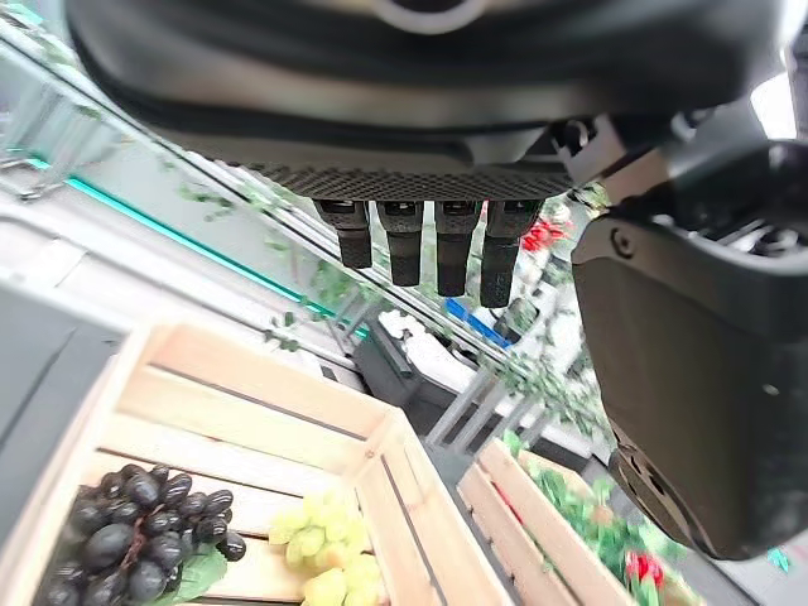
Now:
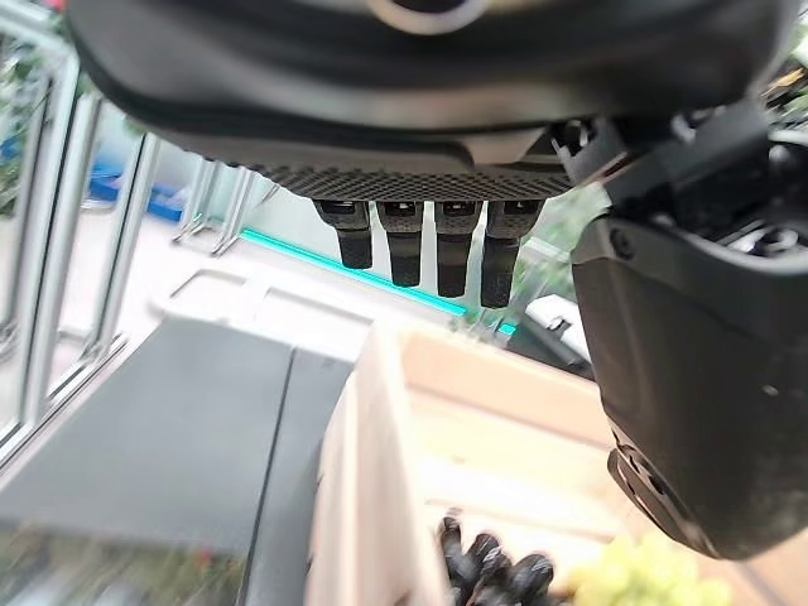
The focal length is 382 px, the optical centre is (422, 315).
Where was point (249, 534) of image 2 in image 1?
out of view
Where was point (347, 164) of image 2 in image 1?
on the gripper
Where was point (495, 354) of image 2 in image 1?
[262, 355]
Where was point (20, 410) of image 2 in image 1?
out of view
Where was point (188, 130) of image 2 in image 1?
on the gripper
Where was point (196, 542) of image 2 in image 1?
out of view
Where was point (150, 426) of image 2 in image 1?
out of view
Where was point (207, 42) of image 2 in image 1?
on the gripper
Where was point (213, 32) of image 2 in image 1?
on the gripper
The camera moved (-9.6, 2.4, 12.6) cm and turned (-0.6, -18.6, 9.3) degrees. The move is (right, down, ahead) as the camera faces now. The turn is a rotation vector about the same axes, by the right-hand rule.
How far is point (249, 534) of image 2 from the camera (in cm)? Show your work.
In image 1: out of view, so can't triangulate
Depth by eye ≈ 24.4 cm
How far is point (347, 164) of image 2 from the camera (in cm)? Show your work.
In image 1: it moves with the camera, so can't triangulate
Depth by eye ≈ 6.5 cm
